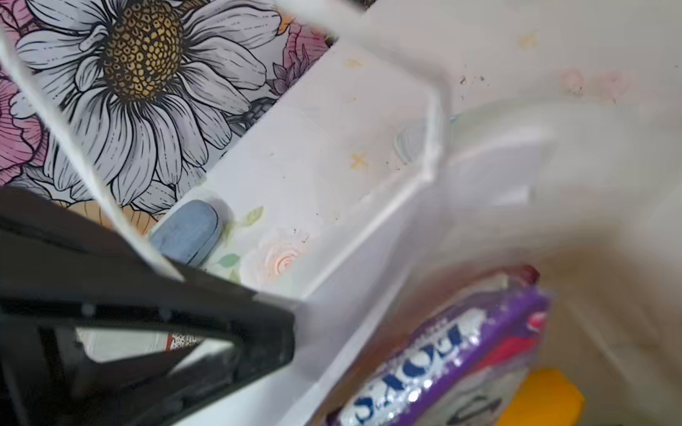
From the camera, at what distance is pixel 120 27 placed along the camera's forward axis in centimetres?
43.5

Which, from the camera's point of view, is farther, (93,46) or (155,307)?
(93,46)

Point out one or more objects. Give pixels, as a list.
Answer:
- purple packet [435,364]

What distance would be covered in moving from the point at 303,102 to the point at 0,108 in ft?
0.990

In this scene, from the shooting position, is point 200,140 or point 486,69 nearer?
point 486,69

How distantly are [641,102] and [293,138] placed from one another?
14.03 inches

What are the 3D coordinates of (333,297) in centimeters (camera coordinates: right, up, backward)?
(-0.2, -2.2, -11.4)

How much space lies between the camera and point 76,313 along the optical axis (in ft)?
0.289

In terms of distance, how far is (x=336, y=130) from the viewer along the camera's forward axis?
19.47 inches

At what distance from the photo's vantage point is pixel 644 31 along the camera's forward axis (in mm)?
420

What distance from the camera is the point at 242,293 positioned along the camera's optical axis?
10.7 cm

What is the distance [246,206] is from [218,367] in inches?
15.56

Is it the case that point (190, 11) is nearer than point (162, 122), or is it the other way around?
point (190, 11)

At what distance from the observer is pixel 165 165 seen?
0.547 m

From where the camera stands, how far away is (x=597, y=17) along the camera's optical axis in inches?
17.50

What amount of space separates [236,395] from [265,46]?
0.502 meters

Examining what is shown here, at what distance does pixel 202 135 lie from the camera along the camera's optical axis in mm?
560

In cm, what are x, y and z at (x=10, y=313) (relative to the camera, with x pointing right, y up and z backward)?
(-6.4, -1.9, -8.2)
